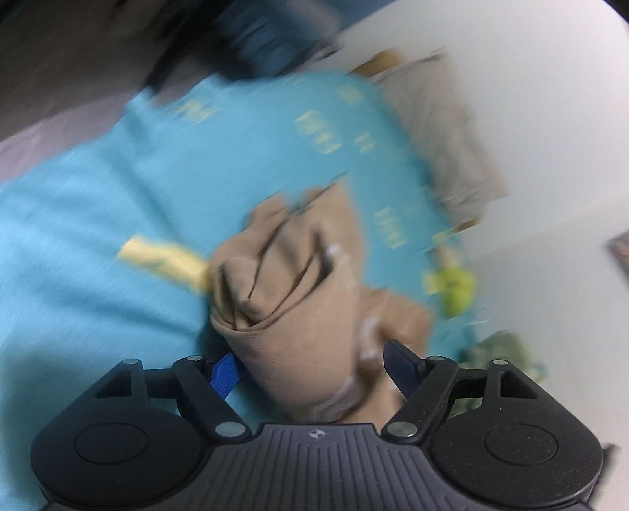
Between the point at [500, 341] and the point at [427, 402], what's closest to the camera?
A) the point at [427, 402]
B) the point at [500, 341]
A)
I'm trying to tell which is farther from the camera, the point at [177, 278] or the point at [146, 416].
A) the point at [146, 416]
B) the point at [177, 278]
B)
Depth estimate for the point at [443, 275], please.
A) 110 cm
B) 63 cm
B)
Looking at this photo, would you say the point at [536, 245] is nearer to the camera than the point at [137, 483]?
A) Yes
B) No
B)
